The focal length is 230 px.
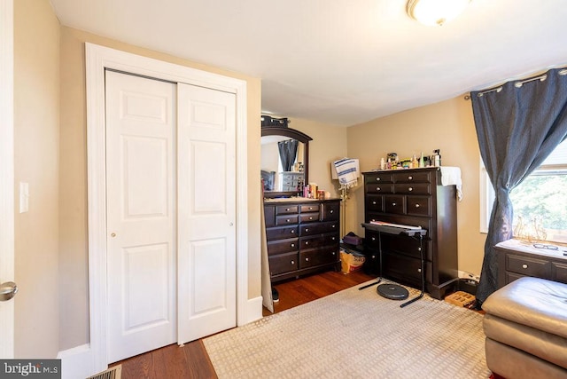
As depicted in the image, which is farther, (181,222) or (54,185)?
(181,222)

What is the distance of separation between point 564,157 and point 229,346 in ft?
11.1

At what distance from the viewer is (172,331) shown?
72.7 inches

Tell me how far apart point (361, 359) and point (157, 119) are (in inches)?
93.1

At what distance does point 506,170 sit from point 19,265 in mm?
3591

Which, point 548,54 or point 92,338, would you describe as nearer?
point 92,338

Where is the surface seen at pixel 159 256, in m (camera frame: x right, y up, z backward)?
(-0.97, -0.53, -1.79)

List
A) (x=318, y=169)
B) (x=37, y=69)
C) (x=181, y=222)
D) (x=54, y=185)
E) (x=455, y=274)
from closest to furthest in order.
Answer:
(x=37, y=69), (x=54, y=185), (x=181, y=222), (x=455, y=274), (x=318, y=169)

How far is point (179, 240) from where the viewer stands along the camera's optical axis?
184 centimetres

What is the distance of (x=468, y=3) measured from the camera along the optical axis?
129cm

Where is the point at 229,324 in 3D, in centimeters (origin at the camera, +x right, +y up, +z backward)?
(-49, -120, -205)

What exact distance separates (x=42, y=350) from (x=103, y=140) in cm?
125

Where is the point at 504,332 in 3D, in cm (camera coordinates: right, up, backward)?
(136, -88, -141)

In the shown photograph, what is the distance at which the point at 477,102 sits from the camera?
8.09 feet

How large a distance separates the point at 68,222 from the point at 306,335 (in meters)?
1.95

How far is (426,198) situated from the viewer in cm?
257

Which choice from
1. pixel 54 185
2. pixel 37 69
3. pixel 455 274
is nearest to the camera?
pixel 37 69

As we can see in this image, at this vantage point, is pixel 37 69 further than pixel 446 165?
No

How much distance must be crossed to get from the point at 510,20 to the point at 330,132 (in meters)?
2.65

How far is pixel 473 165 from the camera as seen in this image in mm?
2615

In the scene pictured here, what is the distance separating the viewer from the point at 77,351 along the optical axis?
59.9 inches

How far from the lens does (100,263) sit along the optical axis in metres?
1.58

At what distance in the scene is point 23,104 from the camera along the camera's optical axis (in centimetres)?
104
